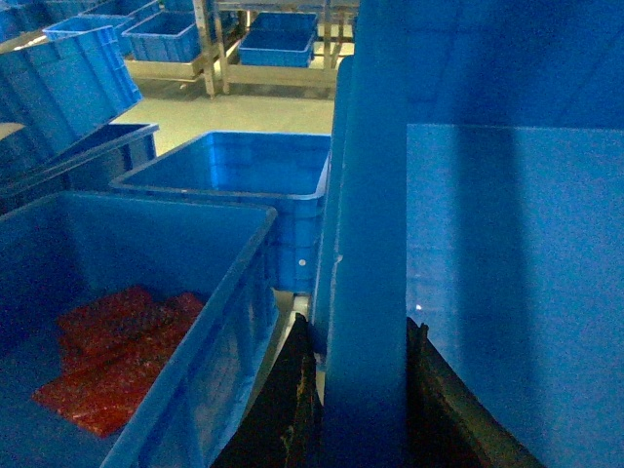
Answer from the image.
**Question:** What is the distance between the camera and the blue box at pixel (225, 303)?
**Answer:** Roughly 13.2 in

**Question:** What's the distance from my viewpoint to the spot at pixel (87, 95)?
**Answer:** Roughly 29.5 in

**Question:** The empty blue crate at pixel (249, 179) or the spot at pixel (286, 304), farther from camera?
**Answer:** The empty blue crate at pixel (249, 179)

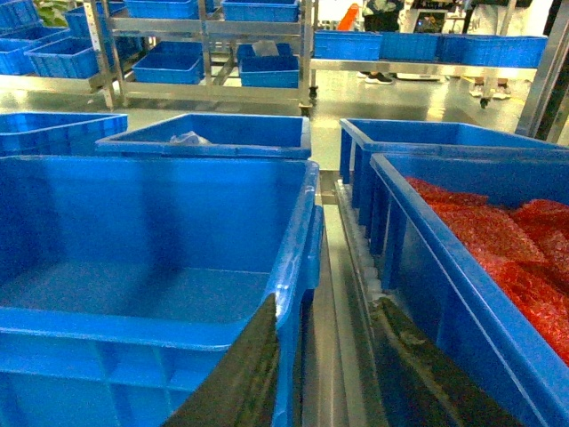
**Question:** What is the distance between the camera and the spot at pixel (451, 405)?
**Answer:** Roughly 2.4 in

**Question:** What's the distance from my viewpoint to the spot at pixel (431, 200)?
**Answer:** Roughly 20.2 in

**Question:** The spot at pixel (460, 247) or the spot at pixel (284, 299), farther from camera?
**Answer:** The spot at pixel (460, 247)

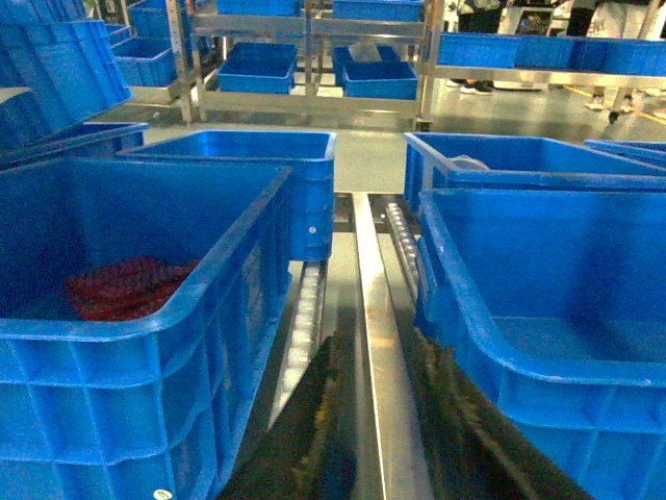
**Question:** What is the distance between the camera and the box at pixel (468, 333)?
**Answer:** Roughly 8.4 in

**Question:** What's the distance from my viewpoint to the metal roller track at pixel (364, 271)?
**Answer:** Roughly 24.3 in

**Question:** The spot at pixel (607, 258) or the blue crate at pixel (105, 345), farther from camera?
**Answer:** The spot at pixel (607, 258)

